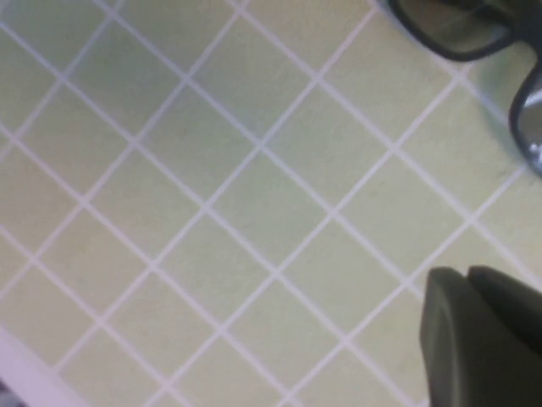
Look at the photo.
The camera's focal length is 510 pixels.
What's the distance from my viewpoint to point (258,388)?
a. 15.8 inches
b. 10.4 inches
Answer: b
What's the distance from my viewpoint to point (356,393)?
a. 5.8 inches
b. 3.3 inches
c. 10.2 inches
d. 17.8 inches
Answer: c
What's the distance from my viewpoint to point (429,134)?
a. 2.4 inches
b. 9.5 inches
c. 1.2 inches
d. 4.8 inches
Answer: b
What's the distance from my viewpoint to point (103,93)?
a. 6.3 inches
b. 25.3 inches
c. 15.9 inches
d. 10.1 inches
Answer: d
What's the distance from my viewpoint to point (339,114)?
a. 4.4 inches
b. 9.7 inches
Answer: b
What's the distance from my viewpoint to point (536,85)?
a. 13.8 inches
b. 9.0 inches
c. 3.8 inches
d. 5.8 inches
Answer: b
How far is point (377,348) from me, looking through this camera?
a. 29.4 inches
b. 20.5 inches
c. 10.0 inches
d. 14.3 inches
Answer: c
